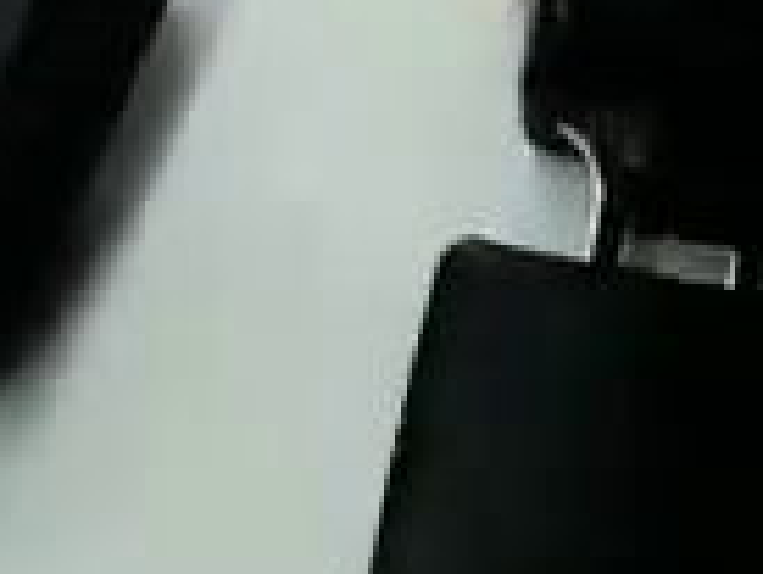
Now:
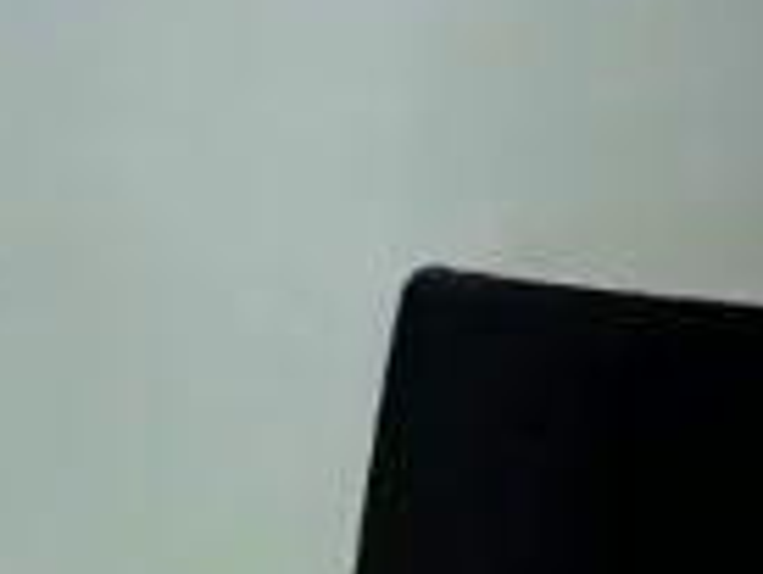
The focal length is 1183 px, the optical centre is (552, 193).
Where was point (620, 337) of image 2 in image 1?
moved
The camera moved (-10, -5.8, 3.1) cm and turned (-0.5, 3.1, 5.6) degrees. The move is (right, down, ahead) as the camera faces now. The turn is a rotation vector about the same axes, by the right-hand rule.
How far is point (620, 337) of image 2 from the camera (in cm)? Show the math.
In image 1: it moved, so can't triangulate
Depth by eye: about 11.8 cm
